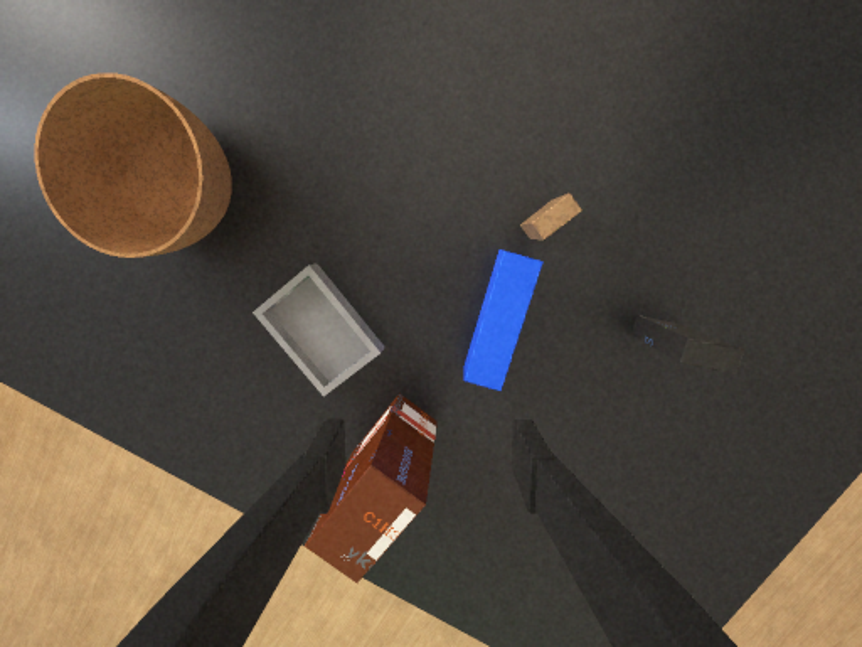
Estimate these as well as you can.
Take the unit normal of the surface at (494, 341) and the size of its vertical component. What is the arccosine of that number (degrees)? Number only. 0
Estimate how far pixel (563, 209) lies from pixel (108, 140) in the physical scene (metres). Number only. 0.31
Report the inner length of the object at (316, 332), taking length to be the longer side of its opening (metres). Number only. 0.07
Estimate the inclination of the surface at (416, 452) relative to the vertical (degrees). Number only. 0
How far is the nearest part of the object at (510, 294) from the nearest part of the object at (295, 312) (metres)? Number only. 0.06
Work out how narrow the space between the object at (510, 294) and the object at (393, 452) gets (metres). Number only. 0.05
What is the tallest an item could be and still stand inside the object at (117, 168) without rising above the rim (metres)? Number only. 0.06
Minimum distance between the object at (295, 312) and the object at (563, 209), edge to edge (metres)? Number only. 0.13
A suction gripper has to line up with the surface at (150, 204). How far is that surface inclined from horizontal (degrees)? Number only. 0
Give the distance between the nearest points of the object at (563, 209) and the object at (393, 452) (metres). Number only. 0.15
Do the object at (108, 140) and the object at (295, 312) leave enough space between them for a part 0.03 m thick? yes
